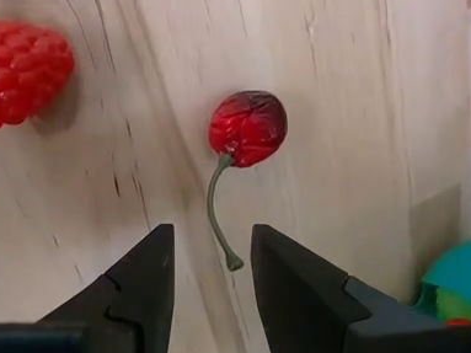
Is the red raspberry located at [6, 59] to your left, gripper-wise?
yes

